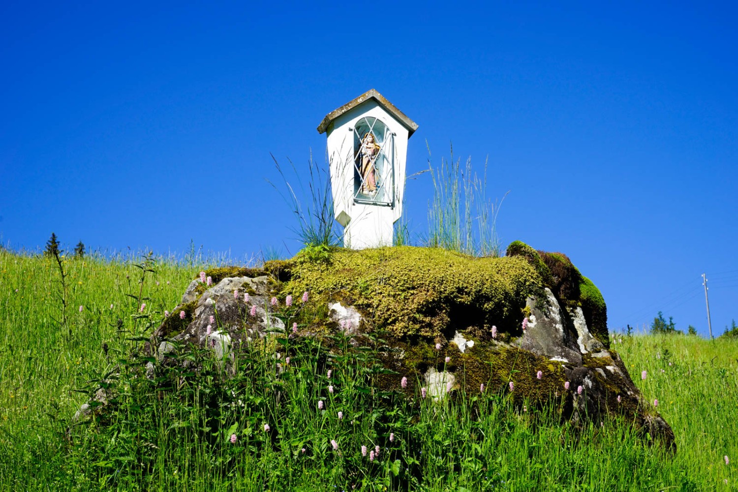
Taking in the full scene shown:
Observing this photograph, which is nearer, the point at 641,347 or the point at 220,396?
the point at 220,396

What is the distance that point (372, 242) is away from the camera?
6.91 meters

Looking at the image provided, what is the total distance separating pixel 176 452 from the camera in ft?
11.7

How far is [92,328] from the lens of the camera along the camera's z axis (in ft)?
23.9

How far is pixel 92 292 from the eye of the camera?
866 cm

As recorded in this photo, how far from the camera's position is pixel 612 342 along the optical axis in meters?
10.0

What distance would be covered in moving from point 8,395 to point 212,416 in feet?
13.0

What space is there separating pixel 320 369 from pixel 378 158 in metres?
4.12

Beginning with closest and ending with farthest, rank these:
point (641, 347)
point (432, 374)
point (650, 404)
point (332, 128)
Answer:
point (432, 374) < point (650, 404) < point (332, 128) < point (641, 347)

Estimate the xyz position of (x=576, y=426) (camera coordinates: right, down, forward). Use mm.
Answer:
(1819, 1582, 4609)

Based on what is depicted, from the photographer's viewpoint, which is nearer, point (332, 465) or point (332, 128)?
point (332, 465)

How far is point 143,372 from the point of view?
388 cm

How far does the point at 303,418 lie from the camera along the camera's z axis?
3.60m

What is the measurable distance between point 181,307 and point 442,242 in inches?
135

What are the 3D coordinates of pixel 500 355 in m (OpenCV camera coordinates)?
(1.18, 0.99, 4.73)

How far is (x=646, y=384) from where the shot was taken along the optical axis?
23.6 feet

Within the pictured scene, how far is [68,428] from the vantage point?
4.04 metres

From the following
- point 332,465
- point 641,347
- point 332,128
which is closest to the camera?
point 332,465

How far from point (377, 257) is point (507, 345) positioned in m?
1.54

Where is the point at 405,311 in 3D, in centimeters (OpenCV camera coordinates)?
(33, 58, 467)

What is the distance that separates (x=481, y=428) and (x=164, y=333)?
2835 mm

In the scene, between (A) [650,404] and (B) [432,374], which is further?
(A) [650,404]

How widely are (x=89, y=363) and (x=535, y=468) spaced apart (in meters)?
5.11
